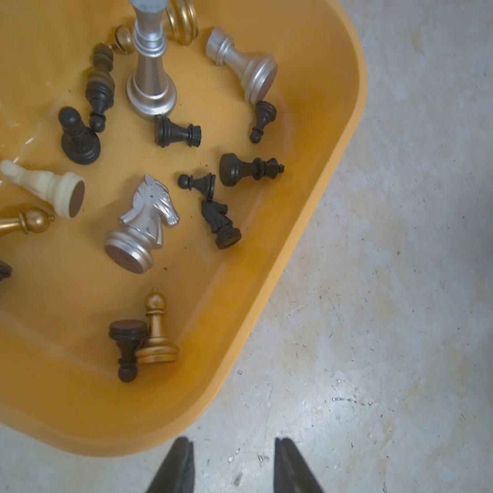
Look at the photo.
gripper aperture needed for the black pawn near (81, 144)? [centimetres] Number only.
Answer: 1.9
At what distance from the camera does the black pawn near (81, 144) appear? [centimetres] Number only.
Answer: 17.0
